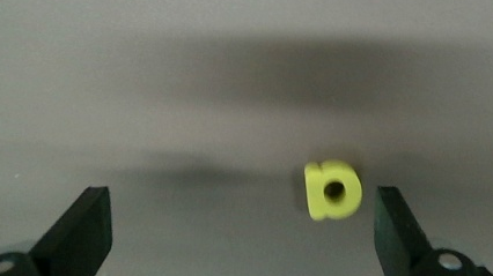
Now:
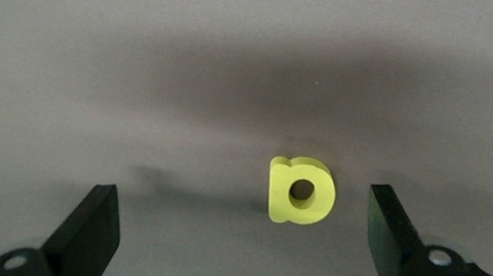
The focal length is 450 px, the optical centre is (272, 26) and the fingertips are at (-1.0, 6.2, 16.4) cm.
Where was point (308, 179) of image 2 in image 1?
[338, 180]
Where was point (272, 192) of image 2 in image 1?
[309, 194]
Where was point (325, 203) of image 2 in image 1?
[355, 199]
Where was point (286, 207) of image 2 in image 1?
[323, 205]
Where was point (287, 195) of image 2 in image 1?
[322, 195]
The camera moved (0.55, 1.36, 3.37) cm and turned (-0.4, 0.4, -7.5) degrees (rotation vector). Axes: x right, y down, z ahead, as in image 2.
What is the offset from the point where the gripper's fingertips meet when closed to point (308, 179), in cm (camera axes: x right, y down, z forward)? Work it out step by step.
Same point in image 1: (338, 180)
Lens distortion: small
Corrected for the turn = (338, 180) rotated by (0.4, -0.4, 7.5) degrees = (314, 183)
Disparity in x = 314 - 308 = 6 px, too small to triangulate
Estimated depth: about 16.6 cm
Right of the camera = (x - centre x) * depth / focal length = (308 - 272) * 16.6 / 450 = 1.3 cm
Down from the camera = (y - centre y) * depth / focal length = (179 - 26) * 16.6 / 450 = 5.6 cm
Offset = (right, down, depth) - fingertips = (1.3, 5.6, 16.6) - (-1.0, 6.2, 16.4) = (2.3, -0.6, 0.2) cm
Between the fingers? maybe
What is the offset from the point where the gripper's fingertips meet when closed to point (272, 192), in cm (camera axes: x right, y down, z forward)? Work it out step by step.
Same point in image 1: (309, 194)
Lens distortion: small
Corrected for the turn = (309, 194) rotated by (0.4, -0.4, 7.5) degrees = (284, 194)
Disparity in x = 284 - 272 = 12 px
Pixels from centre = 284 - 272 = 12 px
Depth = (focal length * move right - pixels from centre * move ahead) / disparity = (450 * 0.55 - 12 * 3.37) / 12 = (247.5 - 40.44) / 12 = 207.06 / 12 = 17.3 cm
Right of the camera = (x - centre x) * depth / focal length = (272 - 272) * 17.3 / 450 = 0.0 cm
Down from the camera = (y - centre y) * depth / focal length = (192 - 26) * 17.3 / 450 = 6.4 cm
Offset = (right, down, depth) - fingertips = (0.0, 6.4, 17.3) - (-1.0, 6.2, 16.4) = (1.0, 0.2, 0.9) cm
Between the fingers? maybe
